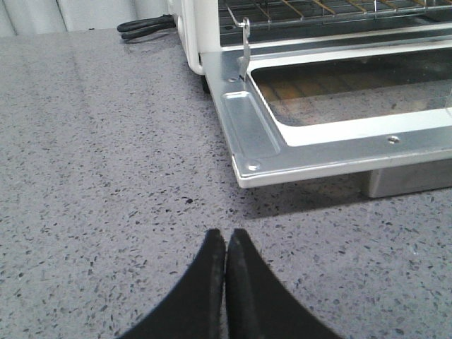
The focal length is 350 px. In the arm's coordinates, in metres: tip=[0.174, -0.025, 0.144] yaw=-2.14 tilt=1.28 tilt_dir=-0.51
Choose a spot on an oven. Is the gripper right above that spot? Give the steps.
Oven: pixel (327, 87)
Going straight down, the gripper lands at: (239, 319)
Offset right in the picture ≈ 0.081 m
Offset up in the picture ≈ 0.200 m
Picture right, in the arm's axes = (cos(yaw), sin(yaw)) = (cos(-2.14), sin(-2.14)) = (-0.539, -0.842)
Picture up, in the arm's axes = (-sin(yaw), cos(yaw)) = (0.842, -0.539)
Move = offset right * picture right + offset up * picture up = 0.081 * (-0.539, -0.842) + 0.200 * (0.842, -0.539) = (0.125, -0.176) m
New position = tip + move = (0.174, -0.025) + (0.125, -0.176) = (0.299, -0.201) m
Distance to move = sqrt(0.125^2 + (-0.176)^2) = 0.216 m
Lined up (within 0.02 m)? 0.216 >= 0.02, so no
